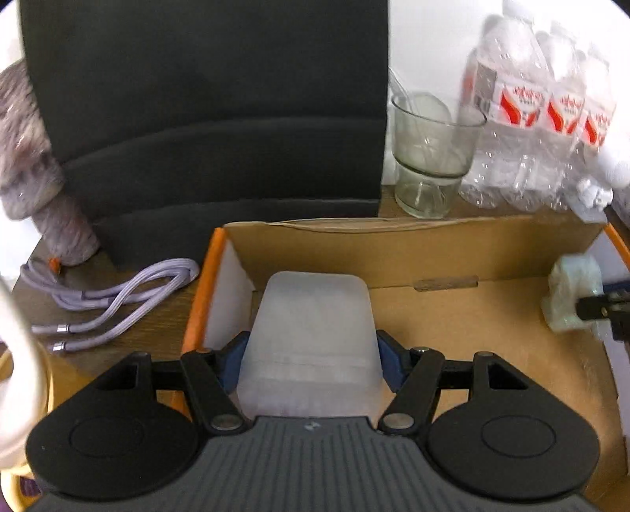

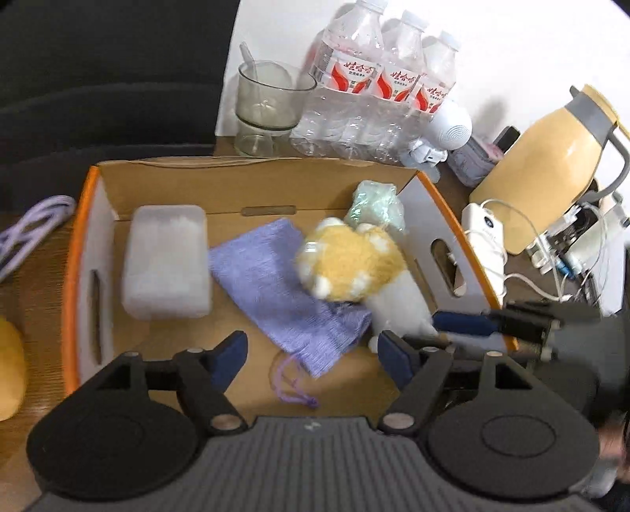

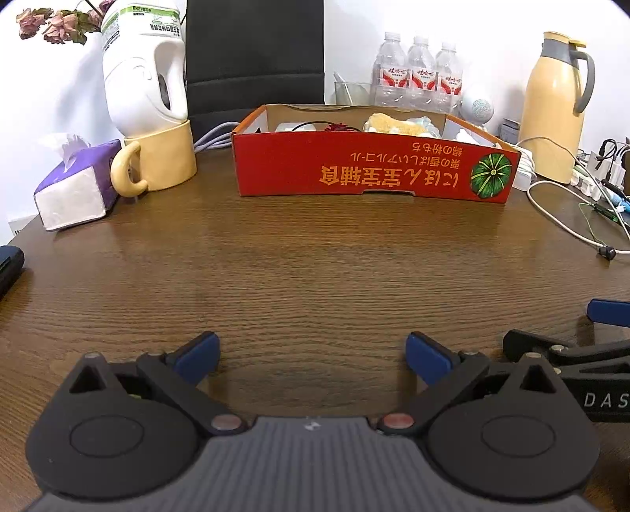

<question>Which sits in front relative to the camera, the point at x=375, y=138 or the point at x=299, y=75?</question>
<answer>The point at x=375, y=138.</answer>
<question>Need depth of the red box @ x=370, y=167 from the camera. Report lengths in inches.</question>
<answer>Around 11.1 inches.</answer>
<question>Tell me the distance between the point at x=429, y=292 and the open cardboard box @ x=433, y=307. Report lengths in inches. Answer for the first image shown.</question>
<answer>Around 0.5 inches.</answer>
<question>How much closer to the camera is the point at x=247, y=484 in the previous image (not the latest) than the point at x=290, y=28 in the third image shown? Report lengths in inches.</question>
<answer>13.2 inches.</answer>
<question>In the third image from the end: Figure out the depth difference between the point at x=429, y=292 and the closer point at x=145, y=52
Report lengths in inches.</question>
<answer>Around 3.9 inches.</answer>
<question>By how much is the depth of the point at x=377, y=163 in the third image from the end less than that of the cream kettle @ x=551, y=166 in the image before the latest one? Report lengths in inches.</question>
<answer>4.8 inches.</answer>
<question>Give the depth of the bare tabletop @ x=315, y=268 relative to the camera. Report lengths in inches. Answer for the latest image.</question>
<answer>Around 8.2 inches.</answer>
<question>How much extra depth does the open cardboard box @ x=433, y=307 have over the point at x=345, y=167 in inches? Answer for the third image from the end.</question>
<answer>Around 1.1 inches.</answer>
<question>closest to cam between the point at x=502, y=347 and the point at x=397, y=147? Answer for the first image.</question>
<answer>The point at x=502, y=347.</answer>
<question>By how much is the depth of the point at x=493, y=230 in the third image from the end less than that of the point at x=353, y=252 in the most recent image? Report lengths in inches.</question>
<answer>2.0 inches.</answer>
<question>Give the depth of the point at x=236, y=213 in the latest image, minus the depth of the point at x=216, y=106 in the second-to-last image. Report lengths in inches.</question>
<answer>2.9 inches.</answer>
